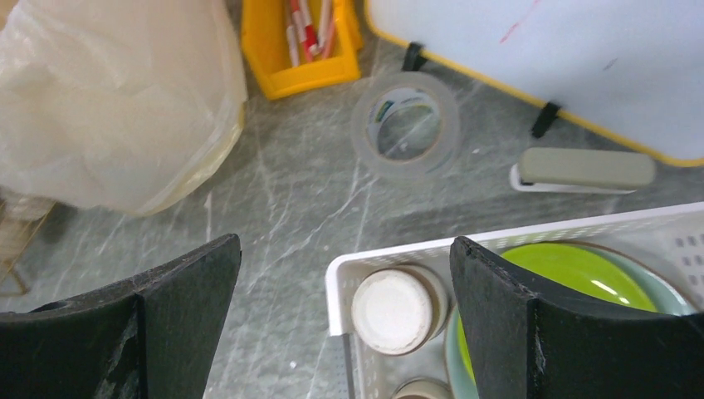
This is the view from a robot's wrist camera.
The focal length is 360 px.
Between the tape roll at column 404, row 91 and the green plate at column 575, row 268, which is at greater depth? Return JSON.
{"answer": "tape roll"}

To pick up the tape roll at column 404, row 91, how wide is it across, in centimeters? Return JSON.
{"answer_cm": 10.8}

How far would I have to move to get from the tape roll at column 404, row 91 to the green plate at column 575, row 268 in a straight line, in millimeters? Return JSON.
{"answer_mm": 227}

